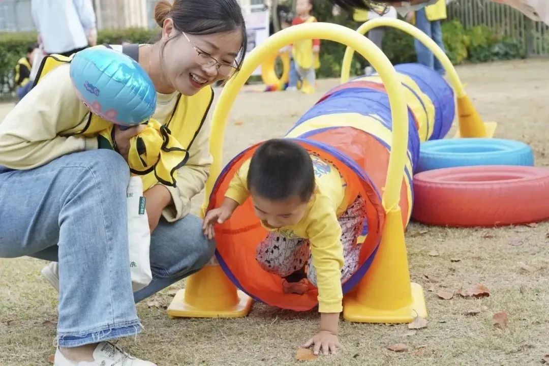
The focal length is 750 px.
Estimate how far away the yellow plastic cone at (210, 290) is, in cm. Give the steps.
Edges: (170, 302), (253, 302)
Actual size ≈ 34.5 cm
Size in pixels = 253 - 170 = 83 px
Depth = focal length · actual size / size in pixels = 750 · 34.5 / 83 = 311.7 cm
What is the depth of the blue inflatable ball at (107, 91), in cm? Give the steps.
Edges: (73, 86), (154, 86)
Actual size ≈ 24.9 cm
Size in pixels = 154 - 73 = 81 px
Depth = focal length · actual size / size in pixels = 750 · 24.9 / 81 = 230.6 cm
